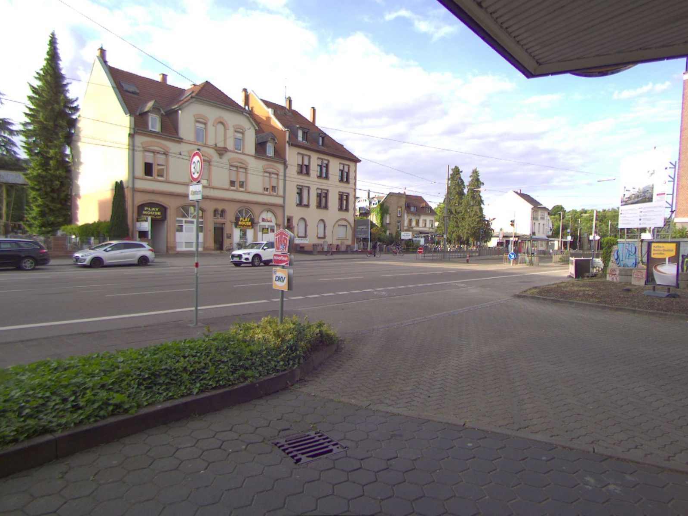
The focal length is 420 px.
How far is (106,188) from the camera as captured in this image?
34277 millimetres

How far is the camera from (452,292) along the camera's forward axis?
15.1m

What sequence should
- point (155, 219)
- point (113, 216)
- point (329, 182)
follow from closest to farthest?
point (113, 216) → point (155, 219) → point (329, 182)

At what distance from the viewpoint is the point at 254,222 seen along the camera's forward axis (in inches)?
1649

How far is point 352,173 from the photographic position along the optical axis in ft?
175

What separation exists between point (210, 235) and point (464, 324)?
32.9 m

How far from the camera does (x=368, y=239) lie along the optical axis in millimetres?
59130

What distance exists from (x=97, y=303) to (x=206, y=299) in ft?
8.71

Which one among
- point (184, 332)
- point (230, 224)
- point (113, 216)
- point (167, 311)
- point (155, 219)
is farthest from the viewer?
point (230, 224)

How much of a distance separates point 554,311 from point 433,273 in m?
12.2

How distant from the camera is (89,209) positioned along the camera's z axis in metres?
37.0

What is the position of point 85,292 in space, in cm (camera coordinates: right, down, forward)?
(-744, 95, 1204)

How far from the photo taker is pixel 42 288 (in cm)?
1241

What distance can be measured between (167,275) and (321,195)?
33798 mm

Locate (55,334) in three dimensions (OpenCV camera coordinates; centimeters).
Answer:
(-486, 123, 704)

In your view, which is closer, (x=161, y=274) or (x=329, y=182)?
(x=161, y=274)

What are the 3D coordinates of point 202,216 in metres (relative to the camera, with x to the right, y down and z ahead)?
(-12.59, -3.50, 37.49)

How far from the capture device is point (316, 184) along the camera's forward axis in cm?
4847

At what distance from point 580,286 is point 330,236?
1506 inches

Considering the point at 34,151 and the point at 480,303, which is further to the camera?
the point at 34,151

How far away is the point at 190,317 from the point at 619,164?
1958cm

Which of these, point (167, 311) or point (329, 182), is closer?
point (167, 311)

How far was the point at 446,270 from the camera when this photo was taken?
24.7 m
